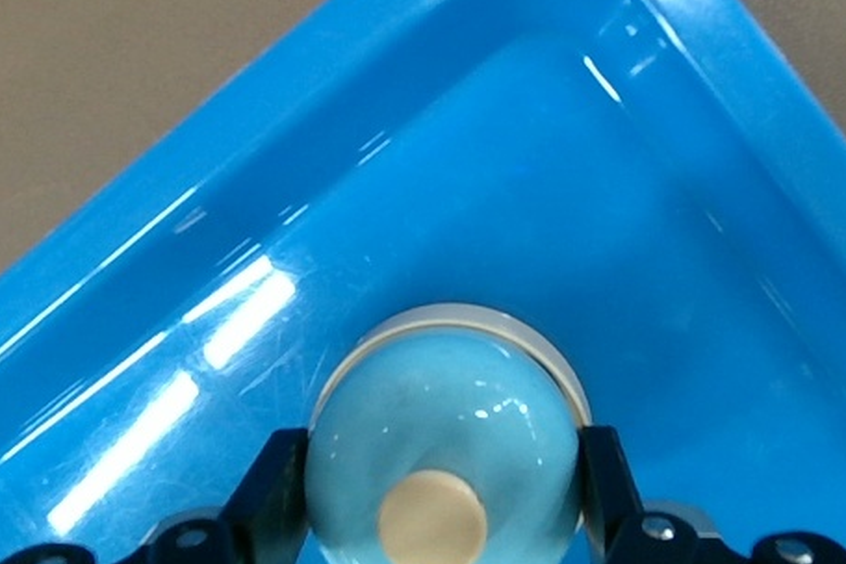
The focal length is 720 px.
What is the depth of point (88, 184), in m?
0.17
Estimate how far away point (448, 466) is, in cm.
12.8
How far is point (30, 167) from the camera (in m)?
0.17
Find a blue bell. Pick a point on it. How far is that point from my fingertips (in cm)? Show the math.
Where the fingertips would meet: pixel (443, 459), depth ≈ 16.4 cm
Blue bell: pixel (446, 479), depth ≈ 12.3 cm
Ahead = object depth − fingertip depth = 12.3 − 16.4 = -4.1 cm
Right of the fingertips ≈ 0.3 cm
Down from the fingertips ≈ -1.1 cm
Total distance = √(ahead² + right² + down²) = √((-4.1)² + 0.3² + (-1.1)²) = 4.3 cm
